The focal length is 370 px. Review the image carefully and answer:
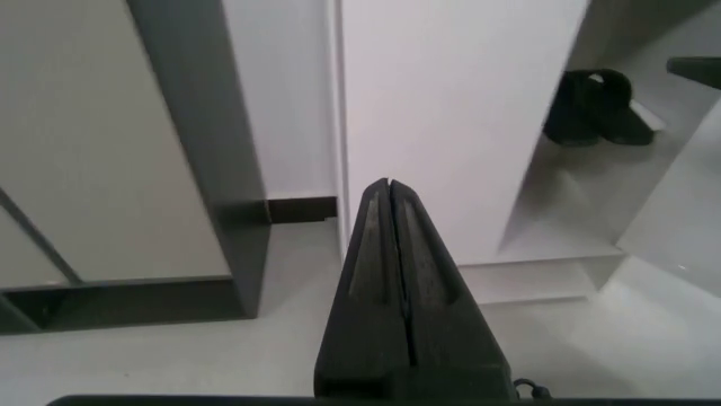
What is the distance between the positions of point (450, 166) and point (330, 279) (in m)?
0.329

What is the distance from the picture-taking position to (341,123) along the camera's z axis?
358 mm

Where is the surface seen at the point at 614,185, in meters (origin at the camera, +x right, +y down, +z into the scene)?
(0.372, -0.034, 0.527)

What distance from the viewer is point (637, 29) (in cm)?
48.2

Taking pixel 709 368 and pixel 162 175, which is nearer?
pixel 162 175

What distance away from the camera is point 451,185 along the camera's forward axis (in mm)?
415

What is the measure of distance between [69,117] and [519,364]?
0.611 m

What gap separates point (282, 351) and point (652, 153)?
0.565 metres

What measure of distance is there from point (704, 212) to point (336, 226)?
0.545 meters

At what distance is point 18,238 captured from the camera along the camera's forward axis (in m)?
0.422

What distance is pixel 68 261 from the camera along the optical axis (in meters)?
0.454

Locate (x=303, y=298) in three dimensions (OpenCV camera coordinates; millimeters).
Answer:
(-90, 148, 609)

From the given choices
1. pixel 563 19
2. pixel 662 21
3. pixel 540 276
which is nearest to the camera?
pixel 563 19

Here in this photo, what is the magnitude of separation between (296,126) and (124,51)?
0.320 metres

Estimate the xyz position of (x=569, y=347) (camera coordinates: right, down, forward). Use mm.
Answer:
(312, 205, 538)

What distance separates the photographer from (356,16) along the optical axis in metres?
0.288

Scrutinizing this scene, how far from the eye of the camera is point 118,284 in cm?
49.2

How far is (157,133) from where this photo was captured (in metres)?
0.345

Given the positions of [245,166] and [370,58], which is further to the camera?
[245,166]

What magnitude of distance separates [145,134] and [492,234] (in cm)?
41.0

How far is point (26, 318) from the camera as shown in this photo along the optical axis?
53.4cm

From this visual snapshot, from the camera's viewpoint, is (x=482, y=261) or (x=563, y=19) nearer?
(x=563, y=19)

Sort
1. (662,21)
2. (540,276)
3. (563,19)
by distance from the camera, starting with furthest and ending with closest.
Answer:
(540,276) → (662,21) → (563,19)
